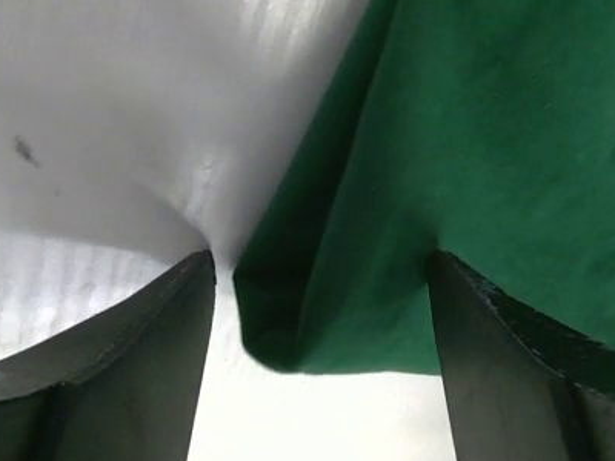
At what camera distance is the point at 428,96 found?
4.95 inches

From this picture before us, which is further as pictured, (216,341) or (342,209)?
(216,341)

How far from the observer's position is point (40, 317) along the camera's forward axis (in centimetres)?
13.8

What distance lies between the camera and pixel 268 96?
127 millimetres

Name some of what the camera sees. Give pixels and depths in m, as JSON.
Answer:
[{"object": "shirt", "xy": [569, 92], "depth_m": 0.141}]

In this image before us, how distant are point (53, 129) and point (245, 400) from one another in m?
0.10

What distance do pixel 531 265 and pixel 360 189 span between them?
0.229ft

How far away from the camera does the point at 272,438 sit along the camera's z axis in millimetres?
204

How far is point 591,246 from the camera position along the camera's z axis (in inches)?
7.04

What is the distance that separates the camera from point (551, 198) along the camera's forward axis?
0.524ft

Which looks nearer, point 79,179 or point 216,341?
point 79,179

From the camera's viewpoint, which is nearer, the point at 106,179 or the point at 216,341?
the point at 106,179

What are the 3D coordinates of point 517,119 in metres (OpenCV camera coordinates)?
(0.050, -0.027, 0.140)

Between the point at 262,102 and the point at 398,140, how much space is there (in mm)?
30

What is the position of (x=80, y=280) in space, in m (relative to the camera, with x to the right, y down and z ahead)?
(-0.050, 0.011, 0.137)

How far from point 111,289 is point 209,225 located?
27 mm

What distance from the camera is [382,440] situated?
0.23 m

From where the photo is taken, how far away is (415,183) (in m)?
0.14
